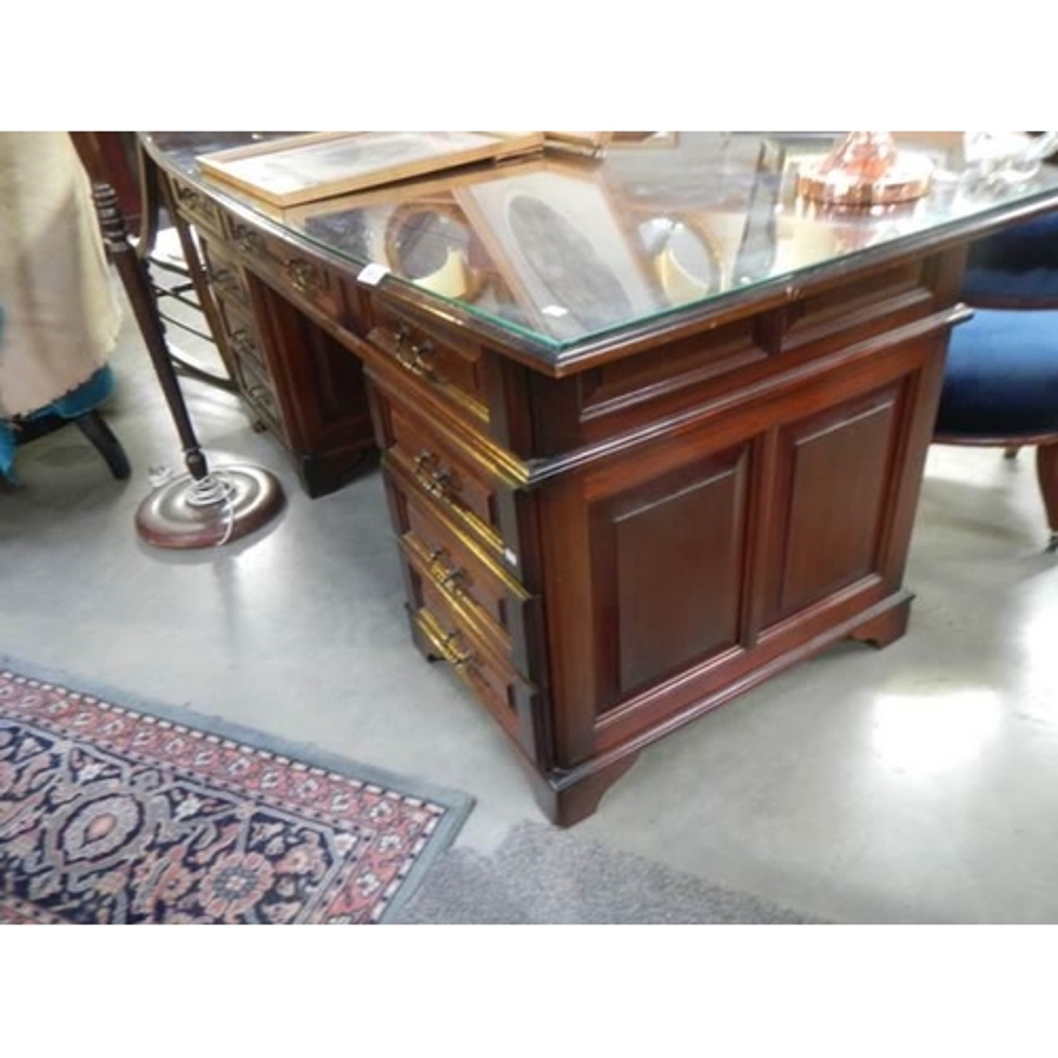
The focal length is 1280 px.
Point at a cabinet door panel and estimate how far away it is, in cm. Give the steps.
Pixel: (669, 572)
Edge pixels: (602, 712), (709, 455)
Size in pixels = sqrt((709 - 602)^2 + (712 - 455)^2) = 278 px
True size: about 38.5 cm
Distance from the camera = focal length * true size / size in pixels = 1280 * 38.5 / 278 = 177.3 cm
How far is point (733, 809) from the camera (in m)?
1.953
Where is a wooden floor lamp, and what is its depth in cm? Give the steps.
Pixel: (195, 489)
Edge pixels: (81, 134), (221, 544)
Size in pixels = sqrt((221 - 81)^2 + (544 - 134)^2) = 433 px
True size: about 91.0 cm
Distance from the camera = focal length * true size / size in pixels = 1280 * 91.0 / 433 = 269.0 cm
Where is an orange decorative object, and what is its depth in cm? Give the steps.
Pixel: (866, 172)
Edge pixels: (798, 176), (932, 168)
Size in pixels = sqrt((932 - 798)^2 + (176 - 168)^2) = 134 px
True size: about 17.5 cm
Distance from the camera = focal length * true size / size in pixels = 1280 * 17.5 / 134 = 167.2 cm
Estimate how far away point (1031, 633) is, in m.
2.217
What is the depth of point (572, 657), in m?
1.744
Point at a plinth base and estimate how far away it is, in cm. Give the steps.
Pixel: (208, 508)
Edge pixels: (136, 527), (282, 491)
Size in pixels = sqrt((282 - 136)^2 + (527 - 491)^2) = 150 px
True size: about 31.8 cm
Distance from the camera = focal length * true size / size in pixels = 1280 * 31.8 / 150 = 271.4 cm
